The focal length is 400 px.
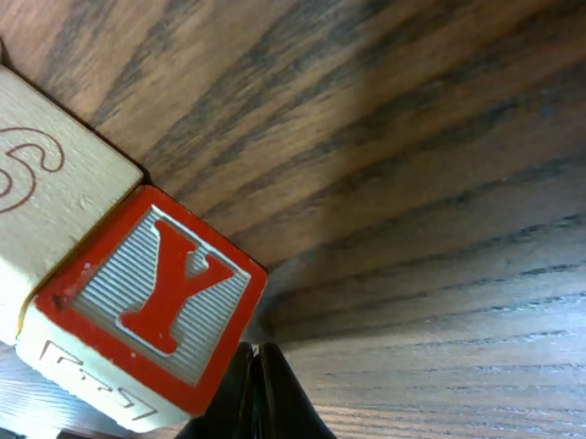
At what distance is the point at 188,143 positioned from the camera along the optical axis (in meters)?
0.062

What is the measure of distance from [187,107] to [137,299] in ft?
0.099

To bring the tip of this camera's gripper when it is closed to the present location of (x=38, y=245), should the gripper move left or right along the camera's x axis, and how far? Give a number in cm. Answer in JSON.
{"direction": "left", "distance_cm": 2.6}

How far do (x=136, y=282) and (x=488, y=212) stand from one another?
0.168 ft

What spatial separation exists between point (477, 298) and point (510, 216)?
1.7cm

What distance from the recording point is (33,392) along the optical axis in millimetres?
255

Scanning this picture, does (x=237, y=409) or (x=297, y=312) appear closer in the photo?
(x=237, y=409)

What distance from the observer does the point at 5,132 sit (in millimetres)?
56

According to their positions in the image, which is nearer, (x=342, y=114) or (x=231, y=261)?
(x=342, y=114)

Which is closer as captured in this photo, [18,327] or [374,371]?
[18,327]

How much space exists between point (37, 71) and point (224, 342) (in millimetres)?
55

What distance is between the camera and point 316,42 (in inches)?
1.81

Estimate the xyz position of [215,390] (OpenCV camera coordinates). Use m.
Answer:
(-0.012, 0.027, 0.061)

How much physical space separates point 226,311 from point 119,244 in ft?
0.069

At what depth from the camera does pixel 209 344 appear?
0.207ft

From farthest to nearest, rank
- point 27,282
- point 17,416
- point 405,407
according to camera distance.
1. point 17,416
2. point 405,407
3. point 27,282

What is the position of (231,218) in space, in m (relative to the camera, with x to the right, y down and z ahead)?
(-0.011, 0.000, 0.071)

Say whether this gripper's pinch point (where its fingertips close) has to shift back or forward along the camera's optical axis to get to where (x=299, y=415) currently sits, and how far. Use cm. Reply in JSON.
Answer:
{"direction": "back", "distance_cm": 3.4}

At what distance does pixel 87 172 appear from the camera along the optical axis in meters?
0.061

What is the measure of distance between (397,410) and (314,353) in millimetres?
26

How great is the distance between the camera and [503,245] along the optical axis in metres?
0.057

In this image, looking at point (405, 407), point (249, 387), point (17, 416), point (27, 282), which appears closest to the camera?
point (27, 282)

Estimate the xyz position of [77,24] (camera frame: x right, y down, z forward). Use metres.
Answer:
(-0.031, -0.028, 0.054)

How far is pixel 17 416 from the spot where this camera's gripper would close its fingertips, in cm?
41.9

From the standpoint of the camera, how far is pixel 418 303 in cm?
7.0

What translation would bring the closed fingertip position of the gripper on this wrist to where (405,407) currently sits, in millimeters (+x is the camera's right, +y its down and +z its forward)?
(36, 10, 2)

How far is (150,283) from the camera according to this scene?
6.1 centimetres
